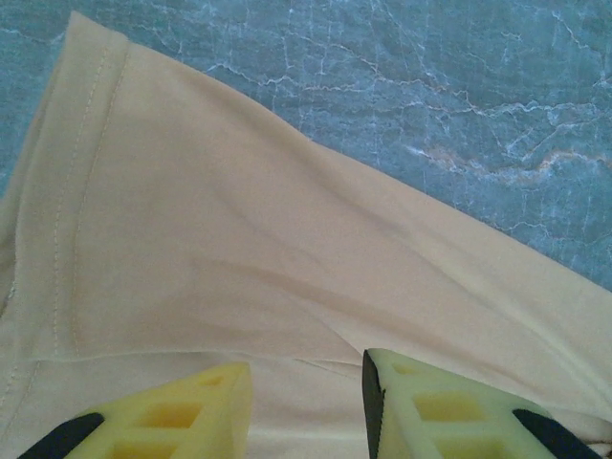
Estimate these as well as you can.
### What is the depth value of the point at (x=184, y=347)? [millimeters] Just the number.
166

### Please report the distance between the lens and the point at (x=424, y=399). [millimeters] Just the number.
66

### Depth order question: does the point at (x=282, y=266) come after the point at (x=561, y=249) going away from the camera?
No.

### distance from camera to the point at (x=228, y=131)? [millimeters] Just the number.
154

